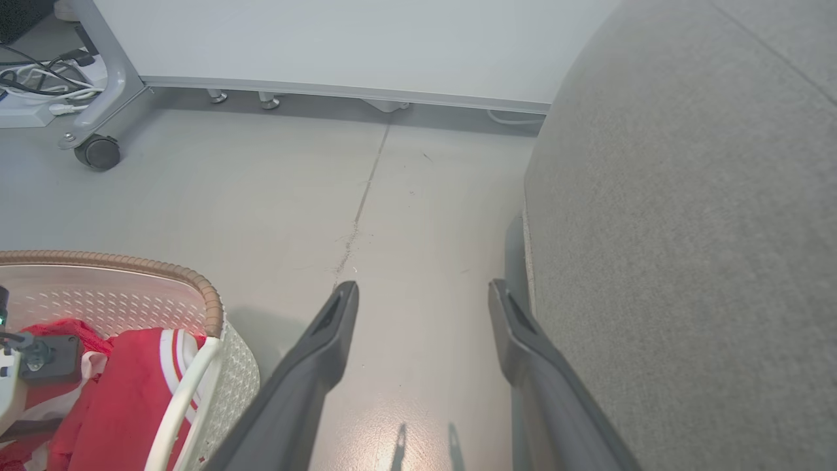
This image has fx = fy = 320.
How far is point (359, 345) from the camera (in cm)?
38.5
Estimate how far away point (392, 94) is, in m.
0.590
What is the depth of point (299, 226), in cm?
49.5
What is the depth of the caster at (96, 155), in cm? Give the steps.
Real span ≈ 5.6 cm
Endpoints: (94, 168), (100, 135)
Span in pixels = sqrt((100 - 94)^2 + (168 - 135)^2) = 34 px
Depth = focal length * real span / span in pixels = 320 * 5.6 / 34 = 52.7 cm
